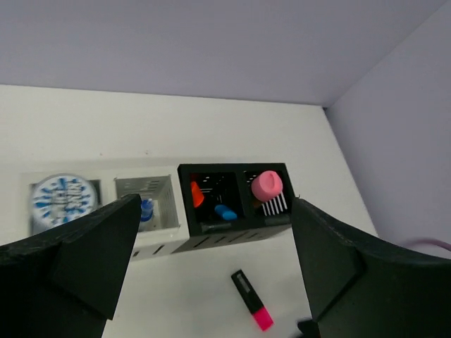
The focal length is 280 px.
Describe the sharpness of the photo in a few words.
Soft and slightly blurry
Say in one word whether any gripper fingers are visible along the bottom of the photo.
Yes
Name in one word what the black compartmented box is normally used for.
Storage
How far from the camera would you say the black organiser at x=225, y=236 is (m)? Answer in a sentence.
The camera is separated from the black organiser at x=225, y=236 by 0.413 metres.
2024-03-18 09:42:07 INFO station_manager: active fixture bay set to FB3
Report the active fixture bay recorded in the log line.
FB3
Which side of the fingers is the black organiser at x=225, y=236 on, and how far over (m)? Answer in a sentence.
The lateral offset of the black organiser at x=225, y=236 from the gripper fingertips is 0.006 metres right.
